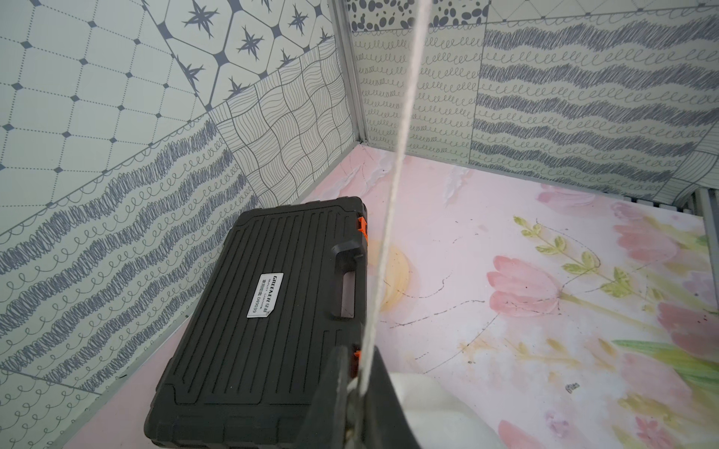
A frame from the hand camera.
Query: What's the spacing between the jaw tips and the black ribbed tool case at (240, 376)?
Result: Close to 299 millimetres.
